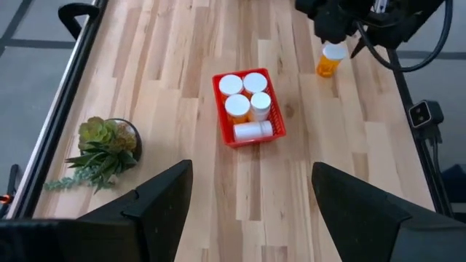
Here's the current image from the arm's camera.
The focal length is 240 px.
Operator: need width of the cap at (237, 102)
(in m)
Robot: Probably around 0.045 metres.
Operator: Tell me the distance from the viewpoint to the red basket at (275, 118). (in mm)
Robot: 447 millimetres from the camera.
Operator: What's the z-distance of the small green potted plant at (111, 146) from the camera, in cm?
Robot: 36.0 centimetres, roughly.
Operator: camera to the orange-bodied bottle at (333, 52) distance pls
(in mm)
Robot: It's 489 millimetres away.
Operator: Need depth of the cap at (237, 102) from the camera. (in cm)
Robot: It's 43.2 centimetres away.
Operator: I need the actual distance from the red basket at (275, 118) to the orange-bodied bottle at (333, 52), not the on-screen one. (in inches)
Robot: Looks like 7.8 inches.
